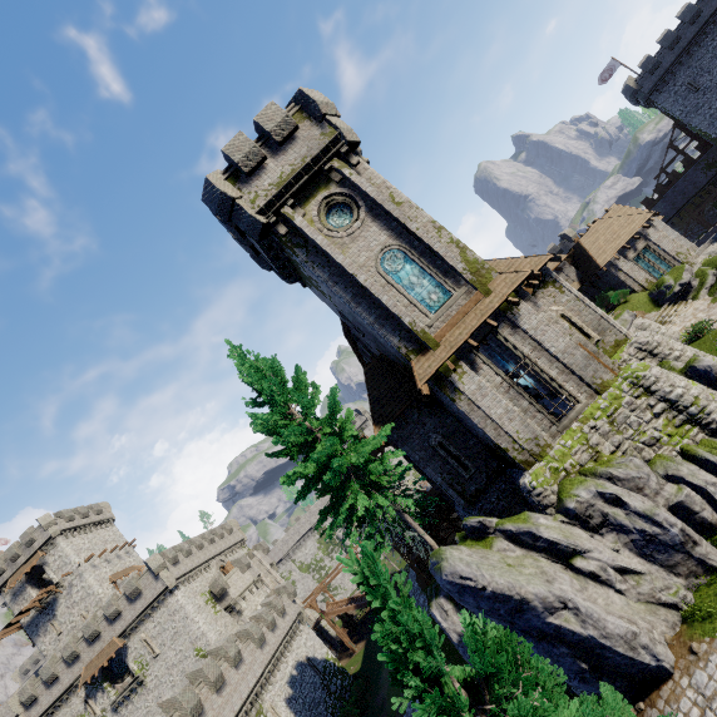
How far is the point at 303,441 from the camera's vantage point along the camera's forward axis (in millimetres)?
16968

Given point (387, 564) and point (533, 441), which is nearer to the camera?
point (533, 441)

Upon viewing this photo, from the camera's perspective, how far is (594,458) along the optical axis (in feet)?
51.0

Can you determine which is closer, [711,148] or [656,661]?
[656,661]

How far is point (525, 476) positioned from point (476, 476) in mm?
3377

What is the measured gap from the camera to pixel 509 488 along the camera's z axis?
61.0 ft

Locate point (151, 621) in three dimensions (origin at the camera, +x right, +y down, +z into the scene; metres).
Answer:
(-22.14, 28.12, 42.44)

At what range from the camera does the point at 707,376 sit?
15.4 metres

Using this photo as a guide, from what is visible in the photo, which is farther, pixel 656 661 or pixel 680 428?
pixel 680 428

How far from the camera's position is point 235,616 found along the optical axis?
46.0 meters

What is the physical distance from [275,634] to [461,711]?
37.3 m

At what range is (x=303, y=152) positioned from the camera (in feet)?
65.6

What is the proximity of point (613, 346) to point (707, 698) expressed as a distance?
14.1 m

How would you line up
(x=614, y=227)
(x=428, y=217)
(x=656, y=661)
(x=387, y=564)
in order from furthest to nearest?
(x=387, y=564)
(x=614, y=227)
(x=428, y=217)
(x=656, y=661)

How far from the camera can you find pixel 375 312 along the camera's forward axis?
18657 millimetres

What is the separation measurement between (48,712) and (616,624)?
190ft

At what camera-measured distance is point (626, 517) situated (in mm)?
13213

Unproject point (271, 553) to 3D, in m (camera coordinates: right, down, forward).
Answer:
(-16.50, 37.19, 75.55)

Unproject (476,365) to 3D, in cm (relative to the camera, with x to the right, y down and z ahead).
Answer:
(521, 31, 1745)

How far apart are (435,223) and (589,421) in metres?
11.1

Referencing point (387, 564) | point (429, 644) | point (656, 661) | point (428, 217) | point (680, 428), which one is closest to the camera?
point (429, 644)

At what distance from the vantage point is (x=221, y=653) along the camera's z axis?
95.0 ft

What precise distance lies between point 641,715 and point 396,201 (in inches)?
831
